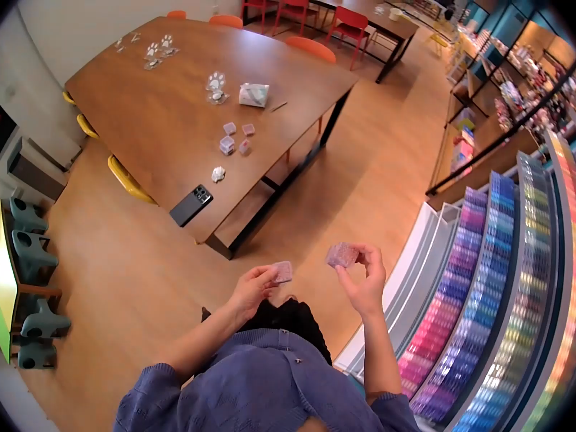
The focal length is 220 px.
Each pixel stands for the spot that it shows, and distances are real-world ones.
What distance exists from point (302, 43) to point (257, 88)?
497 millimetres

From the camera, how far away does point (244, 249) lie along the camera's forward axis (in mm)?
1366

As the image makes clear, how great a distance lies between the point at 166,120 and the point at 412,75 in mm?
2899

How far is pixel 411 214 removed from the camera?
1.613 metres

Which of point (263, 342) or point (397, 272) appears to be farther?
point (397, 272)

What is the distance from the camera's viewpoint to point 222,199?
751 millimetres

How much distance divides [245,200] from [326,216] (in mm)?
577

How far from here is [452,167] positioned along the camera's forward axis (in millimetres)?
1596

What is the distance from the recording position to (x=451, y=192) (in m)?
1.318

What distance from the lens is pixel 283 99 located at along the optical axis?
918 millimetres

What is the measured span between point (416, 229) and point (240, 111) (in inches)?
59.20

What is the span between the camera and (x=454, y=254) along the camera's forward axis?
98.3cm

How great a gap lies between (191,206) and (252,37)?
1082mm

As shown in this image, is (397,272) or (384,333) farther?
(397,272)

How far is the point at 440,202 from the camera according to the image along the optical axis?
1.437m

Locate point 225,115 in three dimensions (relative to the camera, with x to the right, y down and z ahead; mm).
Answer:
(-261, -424, 835)

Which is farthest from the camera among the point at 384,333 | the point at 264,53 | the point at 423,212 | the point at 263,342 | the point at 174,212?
the point at 423,212

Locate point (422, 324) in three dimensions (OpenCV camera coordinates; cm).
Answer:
(68.2, 54.7, 86.5)

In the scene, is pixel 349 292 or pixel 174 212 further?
pixel 174 212

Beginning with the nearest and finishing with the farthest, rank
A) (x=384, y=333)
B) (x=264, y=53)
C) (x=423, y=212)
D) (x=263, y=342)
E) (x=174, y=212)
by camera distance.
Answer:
(x=384, y=333)
(x=263, y=342)
(x=174, y=212)
(x=264, y=53)
(x=423, y=212)

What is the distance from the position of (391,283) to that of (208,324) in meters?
1.393

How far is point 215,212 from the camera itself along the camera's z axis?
0.737 m

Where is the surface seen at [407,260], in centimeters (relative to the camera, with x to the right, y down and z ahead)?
(90.0, 33.0, 146.6)
